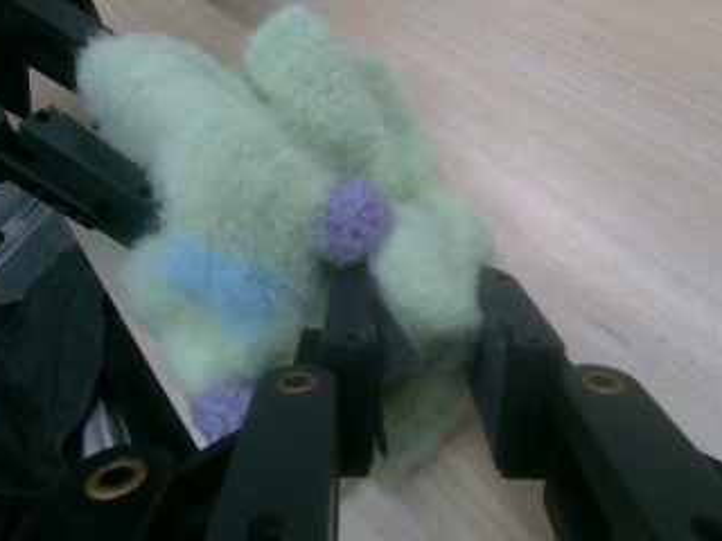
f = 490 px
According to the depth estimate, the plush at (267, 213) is 92 mm from the camera.
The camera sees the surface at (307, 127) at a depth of 94 mm.
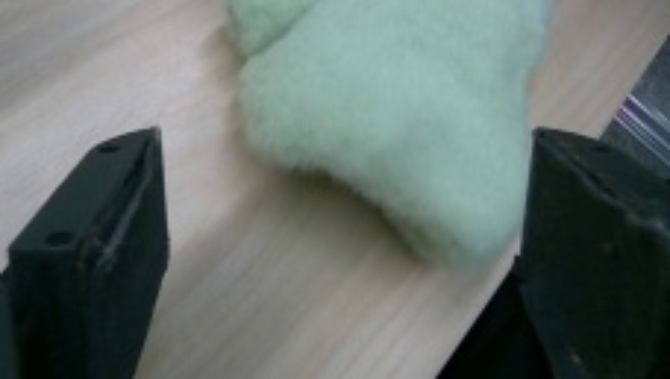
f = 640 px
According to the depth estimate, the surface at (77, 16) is 144 mm from the camera.
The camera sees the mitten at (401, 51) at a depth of 142 mm.
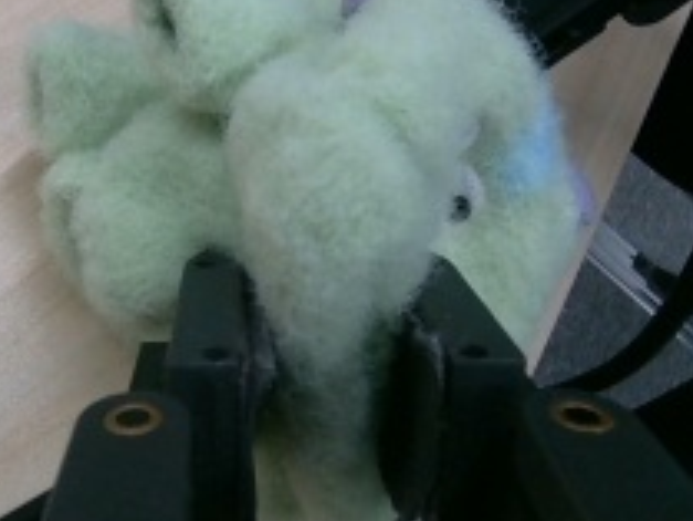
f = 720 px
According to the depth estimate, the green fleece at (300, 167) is 76 mm from the camera.
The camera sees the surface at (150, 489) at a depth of 57 mm.
